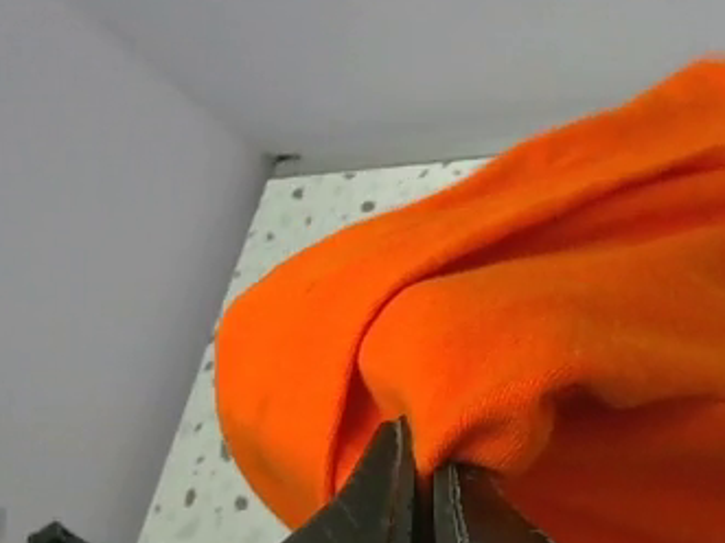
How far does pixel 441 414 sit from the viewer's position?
12.0cm

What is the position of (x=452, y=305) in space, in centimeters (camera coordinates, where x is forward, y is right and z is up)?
(13.5, 1.4, -0.5)

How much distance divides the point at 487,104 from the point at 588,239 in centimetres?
67.4

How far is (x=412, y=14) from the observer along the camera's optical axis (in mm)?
729

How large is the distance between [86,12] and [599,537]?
2.886ft

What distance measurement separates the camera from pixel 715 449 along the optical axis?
0.464 feet

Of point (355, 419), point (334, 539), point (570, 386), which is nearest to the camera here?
point (334, 539)

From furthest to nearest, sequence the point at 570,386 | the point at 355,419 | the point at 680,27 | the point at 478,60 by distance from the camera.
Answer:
1. the point at 478,60
2. the point at 680,27
3. the point at 355,419
4. the point at 570,386

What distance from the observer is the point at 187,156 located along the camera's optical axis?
1007mm

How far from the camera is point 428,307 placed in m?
0.14

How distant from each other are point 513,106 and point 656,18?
18.6 cm

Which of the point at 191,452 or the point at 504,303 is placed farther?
the point at 191,452

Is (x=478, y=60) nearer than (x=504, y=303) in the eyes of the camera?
No

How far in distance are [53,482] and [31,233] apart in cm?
24.9

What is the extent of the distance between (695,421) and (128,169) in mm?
873

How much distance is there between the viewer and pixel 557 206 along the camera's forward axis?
0.516ft

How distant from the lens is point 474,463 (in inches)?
4.53

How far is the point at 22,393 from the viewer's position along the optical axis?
2.810 feet

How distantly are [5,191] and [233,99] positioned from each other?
259mm

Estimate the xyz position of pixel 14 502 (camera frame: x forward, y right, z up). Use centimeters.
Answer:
(85.0, -33.8, -22.5)

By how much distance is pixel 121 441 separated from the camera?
934mm

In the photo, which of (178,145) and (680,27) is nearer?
(680,27)

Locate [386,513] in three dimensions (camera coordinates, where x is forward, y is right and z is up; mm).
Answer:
(96, 3, -27)
